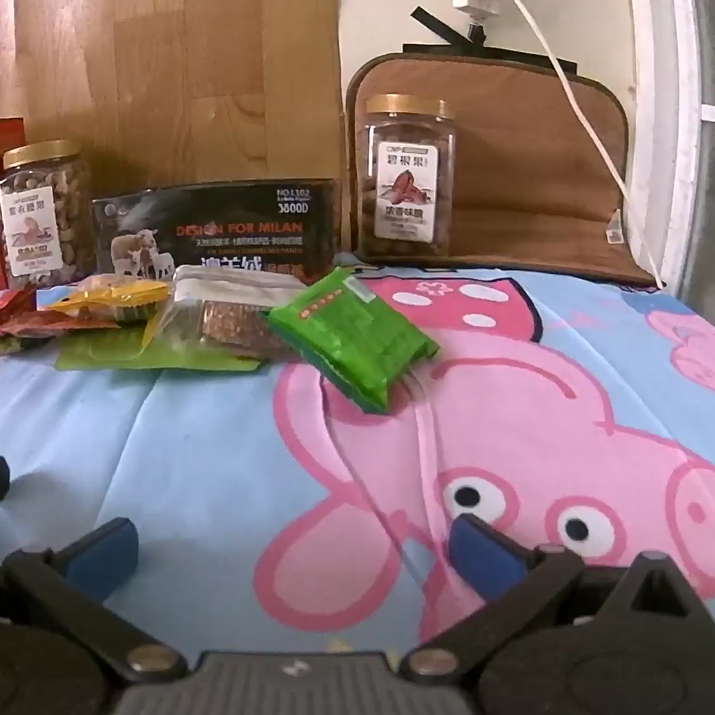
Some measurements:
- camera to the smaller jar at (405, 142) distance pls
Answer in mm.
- Approx. 386 millimetres.
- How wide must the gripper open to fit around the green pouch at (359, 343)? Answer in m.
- Approx. 0.057 metres.
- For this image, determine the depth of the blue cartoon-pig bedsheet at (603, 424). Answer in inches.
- Approx. 7.5 inches.
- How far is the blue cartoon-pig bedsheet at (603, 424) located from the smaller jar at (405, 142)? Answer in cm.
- Approx. 32.7 centimetres.
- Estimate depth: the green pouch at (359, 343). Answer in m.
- Approx. 0.203 metres.
